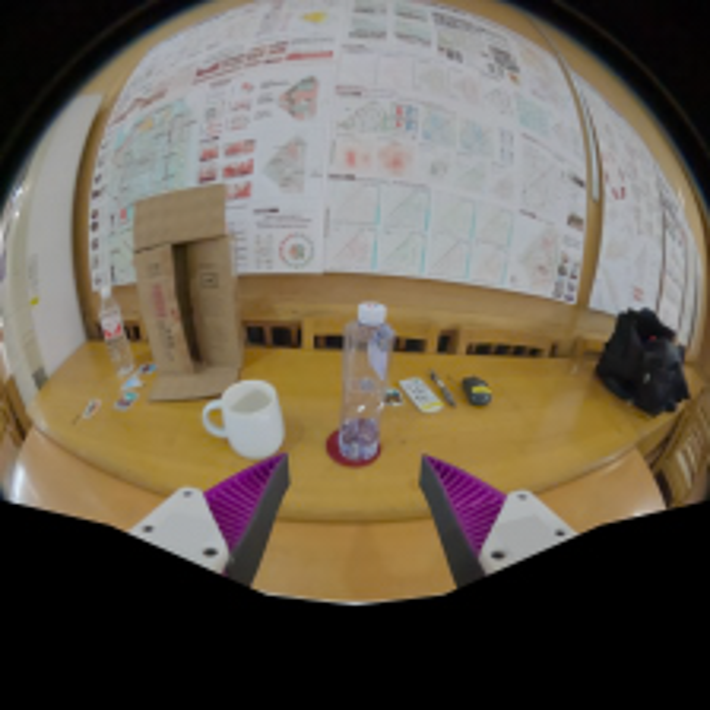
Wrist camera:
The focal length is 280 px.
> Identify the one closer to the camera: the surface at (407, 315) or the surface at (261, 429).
Going with the surface at (261, 429).
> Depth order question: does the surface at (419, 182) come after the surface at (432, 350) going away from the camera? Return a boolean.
False
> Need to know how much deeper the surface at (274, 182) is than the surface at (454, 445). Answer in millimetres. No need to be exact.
99mm more distance.
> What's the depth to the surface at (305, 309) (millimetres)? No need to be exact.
Roughly 720mm.
